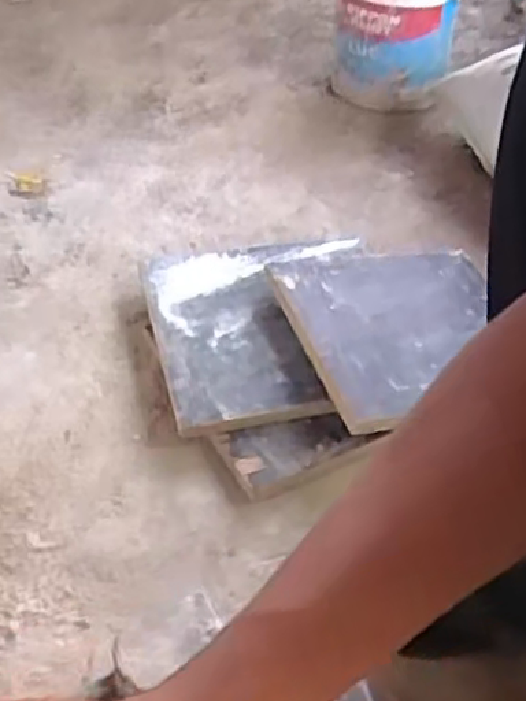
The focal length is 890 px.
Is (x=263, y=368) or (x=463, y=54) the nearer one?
(x=263, y=368)

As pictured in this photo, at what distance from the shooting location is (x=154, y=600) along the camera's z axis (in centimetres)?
73.9

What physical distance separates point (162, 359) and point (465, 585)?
55.8 cm

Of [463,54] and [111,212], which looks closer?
[111,212]

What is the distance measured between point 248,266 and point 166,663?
0.460 meters

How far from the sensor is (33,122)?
125.8 centimetres

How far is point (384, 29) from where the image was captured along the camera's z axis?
4.006 feet

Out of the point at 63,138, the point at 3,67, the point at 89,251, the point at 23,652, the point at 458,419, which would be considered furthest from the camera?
the point at 3,67

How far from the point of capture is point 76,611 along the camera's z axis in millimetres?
727

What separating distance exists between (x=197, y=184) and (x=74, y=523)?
514 millimetres

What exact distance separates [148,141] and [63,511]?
0.594m

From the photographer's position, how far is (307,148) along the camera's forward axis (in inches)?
48.28

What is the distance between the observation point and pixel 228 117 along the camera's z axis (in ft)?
4.208

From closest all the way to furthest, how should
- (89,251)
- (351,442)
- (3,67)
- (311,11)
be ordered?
1. (351,442)
2. (89,251)
3. (3,67)
4. (311,11)

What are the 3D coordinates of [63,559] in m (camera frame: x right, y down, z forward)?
(-0.158, 0.168, 0.757)

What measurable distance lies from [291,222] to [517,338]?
743 mm

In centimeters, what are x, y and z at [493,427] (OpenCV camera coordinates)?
(9.2, 3.1, 34.9)

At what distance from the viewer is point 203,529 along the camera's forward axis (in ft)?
2.552

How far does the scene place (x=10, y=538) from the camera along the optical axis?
767 millimetres

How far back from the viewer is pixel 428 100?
50.32 inches

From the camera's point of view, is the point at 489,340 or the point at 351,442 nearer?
the point at 489,340

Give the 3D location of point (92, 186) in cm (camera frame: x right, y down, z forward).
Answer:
(-20.8, -20.4, 113.8)

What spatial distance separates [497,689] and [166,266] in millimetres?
532
